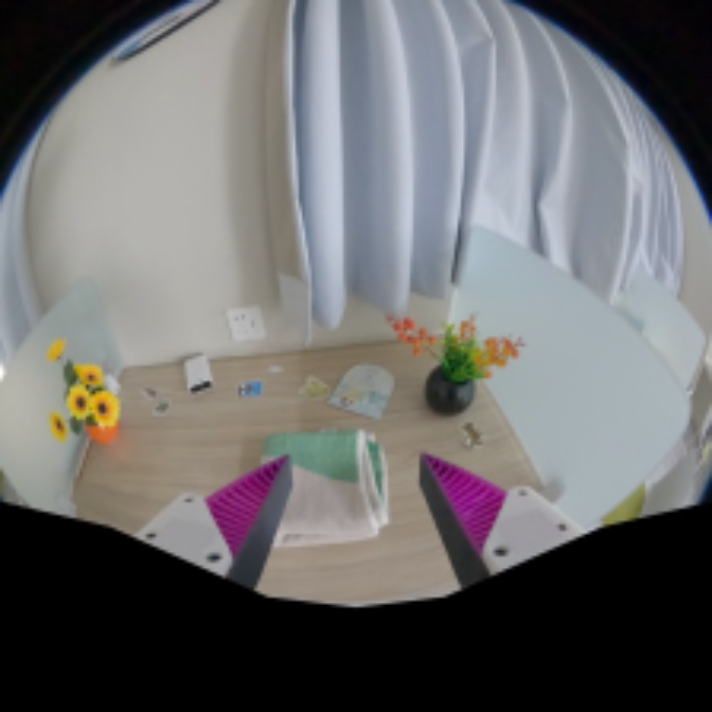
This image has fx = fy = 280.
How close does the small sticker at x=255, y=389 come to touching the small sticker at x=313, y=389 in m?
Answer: 0.082 m
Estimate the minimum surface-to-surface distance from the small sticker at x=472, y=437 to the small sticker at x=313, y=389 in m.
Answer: 0.281 m
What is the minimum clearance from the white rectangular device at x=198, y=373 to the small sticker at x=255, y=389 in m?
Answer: 0.065 m
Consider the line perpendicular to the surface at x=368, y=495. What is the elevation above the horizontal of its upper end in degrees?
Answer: 88°
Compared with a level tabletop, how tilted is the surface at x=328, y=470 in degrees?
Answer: 40°
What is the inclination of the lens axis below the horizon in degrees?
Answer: 38°
